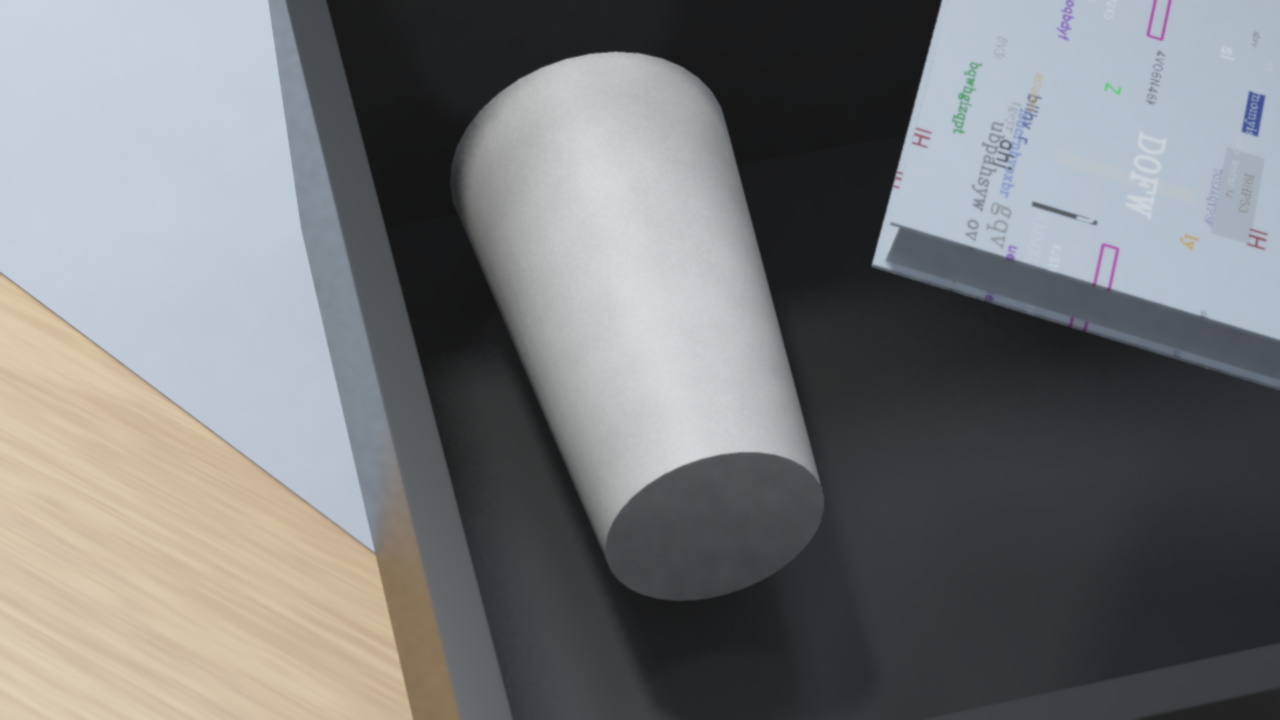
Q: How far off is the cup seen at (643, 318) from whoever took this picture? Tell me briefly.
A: Around 0.529 meters.
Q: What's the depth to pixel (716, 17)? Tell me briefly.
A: I'd say 0.608 meters.
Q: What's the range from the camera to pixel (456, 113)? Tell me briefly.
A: Around 0.610 meters.
